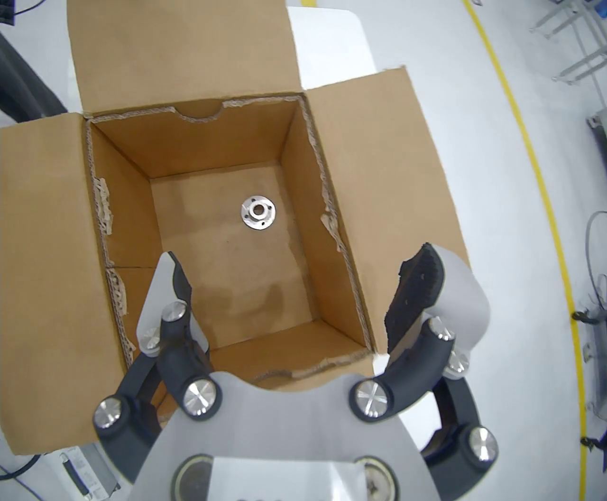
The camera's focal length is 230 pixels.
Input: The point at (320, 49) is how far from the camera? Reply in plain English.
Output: The point at (320, 49) has a depth from the camera of 45.9 cm.
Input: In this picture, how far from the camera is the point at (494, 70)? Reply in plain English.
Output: The picture puts the point at (494, 70) at a depth of 151.5 cm.
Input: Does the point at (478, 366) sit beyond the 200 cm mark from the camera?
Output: no
